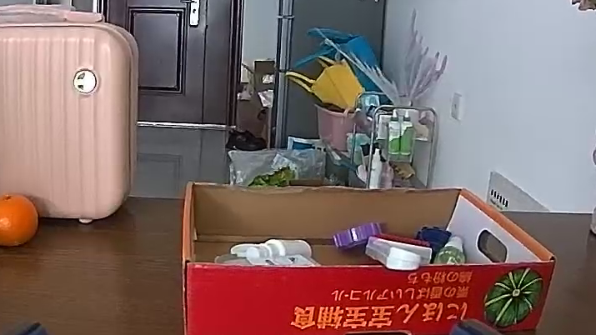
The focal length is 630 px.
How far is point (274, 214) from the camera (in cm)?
71.6
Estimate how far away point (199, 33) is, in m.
4.971
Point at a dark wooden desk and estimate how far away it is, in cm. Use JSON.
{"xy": [122, 286], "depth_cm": 59.3}
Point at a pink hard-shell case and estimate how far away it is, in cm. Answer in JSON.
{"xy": [14, 110], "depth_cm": 69.1}
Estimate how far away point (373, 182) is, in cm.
233.7
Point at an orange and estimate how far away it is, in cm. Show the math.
Location: (10, 221)
Edge pixels: (10, 194), (10, 247)
Apparent size = 247 - 194 = 53 px
True size ≈ 5.8 cm
Depth = focal length × true size / apparent size = 630 × 5.8 / 53 = 68.9 cm
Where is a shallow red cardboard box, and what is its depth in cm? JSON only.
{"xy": [364, 298], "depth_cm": 50.1}
